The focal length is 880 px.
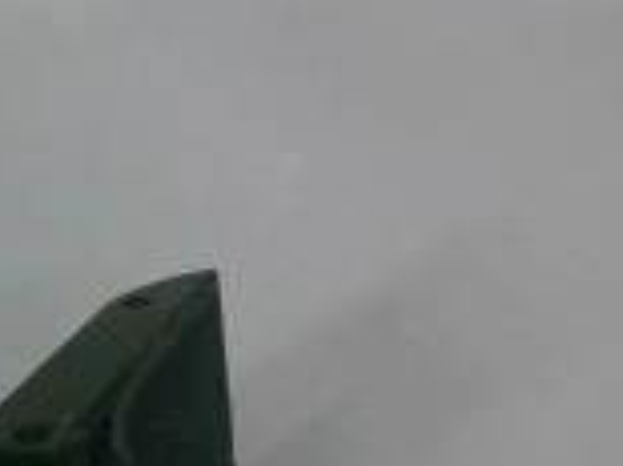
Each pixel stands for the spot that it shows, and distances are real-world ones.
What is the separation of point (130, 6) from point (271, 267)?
0.062m

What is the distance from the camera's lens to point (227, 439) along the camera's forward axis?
98 millimetres

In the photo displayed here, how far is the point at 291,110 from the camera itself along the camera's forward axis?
0.593 ft

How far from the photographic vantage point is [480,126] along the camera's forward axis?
19.2cm

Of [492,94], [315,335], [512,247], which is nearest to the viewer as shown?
[315,335]

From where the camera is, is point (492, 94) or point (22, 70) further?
point (492, 94)

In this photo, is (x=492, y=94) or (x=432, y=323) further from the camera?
(x=492, y=94)

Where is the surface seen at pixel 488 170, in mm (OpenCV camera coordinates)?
(38, -13, 185)

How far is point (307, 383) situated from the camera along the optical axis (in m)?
0.151

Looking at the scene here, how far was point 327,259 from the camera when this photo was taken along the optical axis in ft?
0.540

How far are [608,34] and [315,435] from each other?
0.135 metres

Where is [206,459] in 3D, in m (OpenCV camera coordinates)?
(-0.010, 0.024, 0.091)

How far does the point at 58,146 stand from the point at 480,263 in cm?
8.1

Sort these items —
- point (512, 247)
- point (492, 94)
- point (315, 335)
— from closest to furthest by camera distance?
point (315, 335) < point (512, 247) < point (492, 94)

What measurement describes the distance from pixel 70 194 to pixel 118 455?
0.311 ft

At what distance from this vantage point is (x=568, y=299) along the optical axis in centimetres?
17.3

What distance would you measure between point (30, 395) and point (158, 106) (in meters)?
0.107

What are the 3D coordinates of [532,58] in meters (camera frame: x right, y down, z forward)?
(0.053, -0.042, 0.207)

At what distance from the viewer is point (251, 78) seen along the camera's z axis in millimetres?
183

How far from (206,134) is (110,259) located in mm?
32

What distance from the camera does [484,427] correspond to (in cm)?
15.4

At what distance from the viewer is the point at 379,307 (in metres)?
0.162
